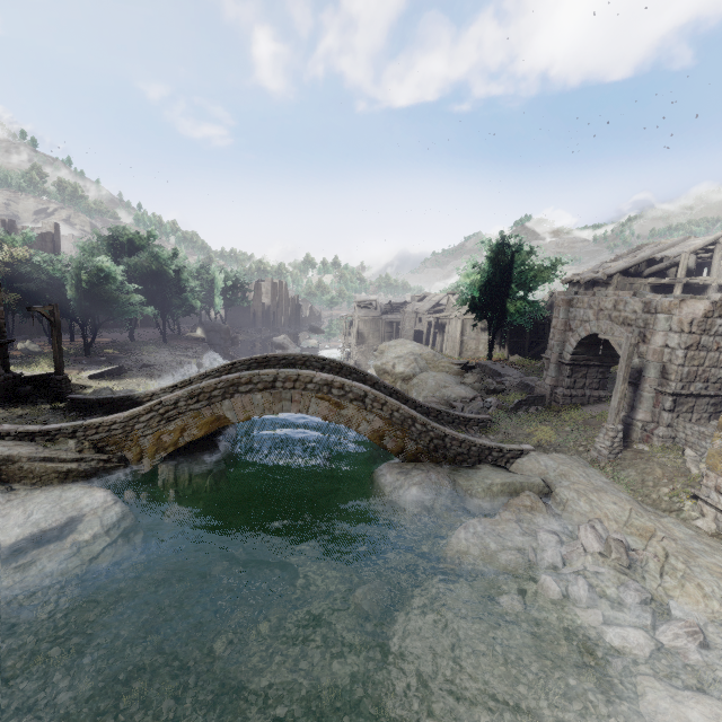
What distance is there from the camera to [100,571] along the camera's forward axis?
387 inches

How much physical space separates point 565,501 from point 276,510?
10.2m

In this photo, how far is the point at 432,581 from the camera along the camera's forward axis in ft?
32.7

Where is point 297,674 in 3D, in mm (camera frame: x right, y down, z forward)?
(-1347, 6616, 7629)

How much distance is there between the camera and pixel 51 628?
8180 mm

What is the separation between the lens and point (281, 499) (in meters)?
14.1

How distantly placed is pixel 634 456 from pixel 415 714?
1229 centimetres

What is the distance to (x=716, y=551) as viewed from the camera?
376 inches

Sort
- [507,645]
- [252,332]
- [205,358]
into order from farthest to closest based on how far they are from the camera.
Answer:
1. [252,332]
2. [205,358]
3. [507,645]

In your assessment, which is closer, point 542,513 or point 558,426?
point 542,513

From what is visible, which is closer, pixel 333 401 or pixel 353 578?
pixel 353 578

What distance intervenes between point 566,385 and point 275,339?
42.6m

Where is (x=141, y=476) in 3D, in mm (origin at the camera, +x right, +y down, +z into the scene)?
(-8372, 4412, 13773)

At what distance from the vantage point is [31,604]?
8.66m

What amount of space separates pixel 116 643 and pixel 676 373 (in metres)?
19.4

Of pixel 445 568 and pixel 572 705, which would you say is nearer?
pixel 572 705

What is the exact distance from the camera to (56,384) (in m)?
18.1

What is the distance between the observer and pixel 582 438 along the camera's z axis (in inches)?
629

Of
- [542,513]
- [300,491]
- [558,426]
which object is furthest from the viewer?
[558,426]

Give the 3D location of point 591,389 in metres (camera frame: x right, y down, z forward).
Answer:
(12.76, 1.59, 19.97)

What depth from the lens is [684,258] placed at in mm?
22938

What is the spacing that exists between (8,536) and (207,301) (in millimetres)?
55771

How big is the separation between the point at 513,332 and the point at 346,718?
1717 inches
